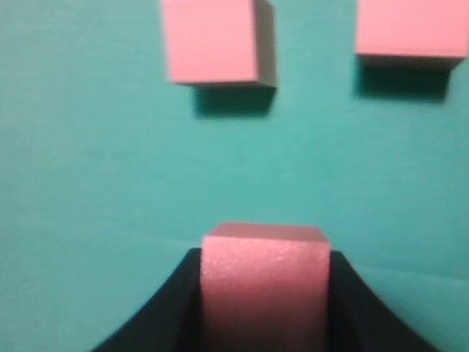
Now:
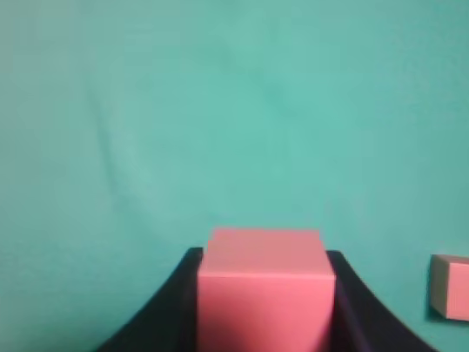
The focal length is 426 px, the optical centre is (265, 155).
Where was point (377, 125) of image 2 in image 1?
out of view
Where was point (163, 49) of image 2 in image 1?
out of view
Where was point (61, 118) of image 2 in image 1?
out of view
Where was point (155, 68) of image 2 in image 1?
out of view
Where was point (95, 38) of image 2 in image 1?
out of view
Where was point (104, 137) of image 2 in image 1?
out of view
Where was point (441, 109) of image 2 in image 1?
out of view
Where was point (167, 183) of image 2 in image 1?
out of view
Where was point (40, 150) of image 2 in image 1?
out of view
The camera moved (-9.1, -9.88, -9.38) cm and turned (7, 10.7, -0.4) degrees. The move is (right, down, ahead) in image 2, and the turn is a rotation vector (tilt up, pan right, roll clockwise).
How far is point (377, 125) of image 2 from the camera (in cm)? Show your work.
Same point in image 1: out of view, so can't triangulate
Depth by eye: about 26.3 cm
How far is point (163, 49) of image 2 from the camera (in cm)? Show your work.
Same point in image 1: out of view, so can't triangulate
Depth by eye: about 27.5 cm
